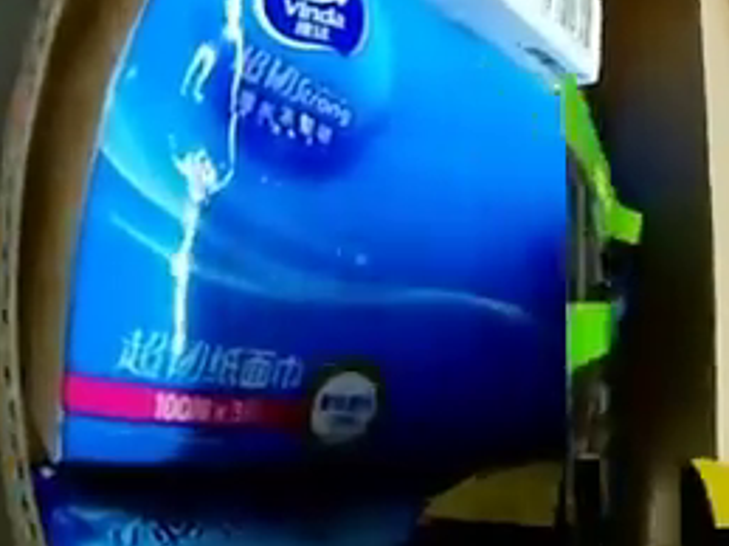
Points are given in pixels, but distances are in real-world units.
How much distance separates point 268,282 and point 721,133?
0.505 feet

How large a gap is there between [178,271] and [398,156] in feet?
0.15

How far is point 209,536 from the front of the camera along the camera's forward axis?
0.277 feet

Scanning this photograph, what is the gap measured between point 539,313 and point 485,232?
25mm

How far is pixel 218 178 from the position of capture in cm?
8.2

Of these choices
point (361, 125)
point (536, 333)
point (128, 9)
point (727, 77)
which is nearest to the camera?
point (128, 9)

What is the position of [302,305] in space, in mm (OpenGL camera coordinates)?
(-10, -5, -90)

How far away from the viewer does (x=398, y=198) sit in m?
0.10

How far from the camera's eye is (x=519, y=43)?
0.424 ft

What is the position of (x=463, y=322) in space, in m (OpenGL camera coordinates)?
(0.019, -0.009, -0.113)

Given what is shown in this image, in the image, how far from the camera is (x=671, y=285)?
5.70 inches

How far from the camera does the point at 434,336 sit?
10.8 centimetres

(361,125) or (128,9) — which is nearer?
(128,9)

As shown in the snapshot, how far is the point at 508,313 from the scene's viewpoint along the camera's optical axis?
0.401 ft

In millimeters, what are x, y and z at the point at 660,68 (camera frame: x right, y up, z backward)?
(83, 59, -148)

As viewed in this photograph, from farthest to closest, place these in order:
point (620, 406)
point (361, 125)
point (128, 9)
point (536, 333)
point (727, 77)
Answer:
point (727, 77)
point (620, 406)
point (536, 333)
point (361, 125)
point (128, 9)

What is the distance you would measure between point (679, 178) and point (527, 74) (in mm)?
53

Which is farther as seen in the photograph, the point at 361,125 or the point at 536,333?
the point at 536,333

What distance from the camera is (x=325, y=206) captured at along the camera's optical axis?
0.09 metres

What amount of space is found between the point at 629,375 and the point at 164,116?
13.4cm

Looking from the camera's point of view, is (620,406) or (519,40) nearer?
(519,40)

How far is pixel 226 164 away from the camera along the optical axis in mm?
83

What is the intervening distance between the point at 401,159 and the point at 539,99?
0.06 metres
